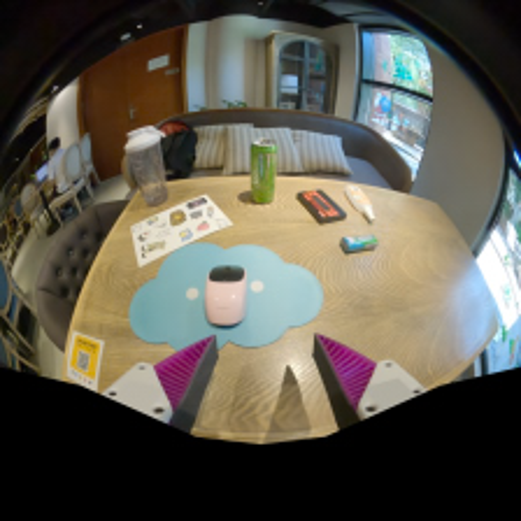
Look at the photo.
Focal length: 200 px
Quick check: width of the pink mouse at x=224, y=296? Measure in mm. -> 56 mm
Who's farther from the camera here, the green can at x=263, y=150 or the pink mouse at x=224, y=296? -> The green can
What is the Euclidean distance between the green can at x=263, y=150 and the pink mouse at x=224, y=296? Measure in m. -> 0.300 m
